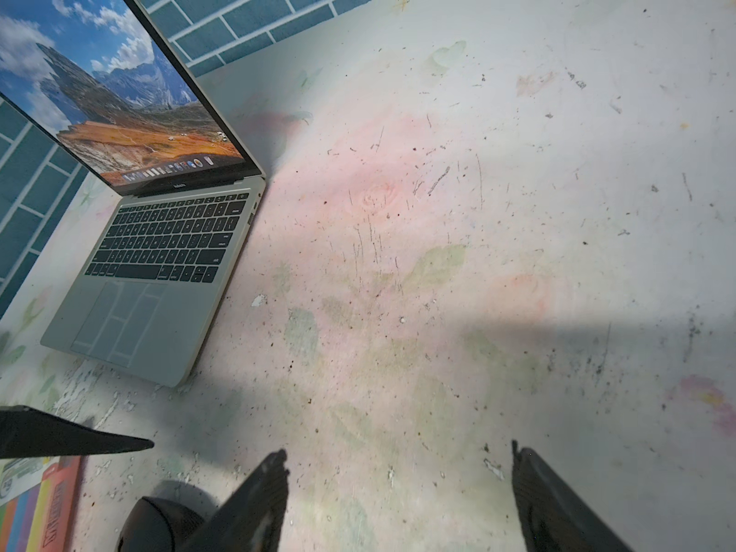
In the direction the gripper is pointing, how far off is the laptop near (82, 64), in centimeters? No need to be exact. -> 27
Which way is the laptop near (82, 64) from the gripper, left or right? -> left
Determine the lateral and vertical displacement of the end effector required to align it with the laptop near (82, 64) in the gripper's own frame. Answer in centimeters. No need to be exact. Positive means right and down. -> (-29, -13)
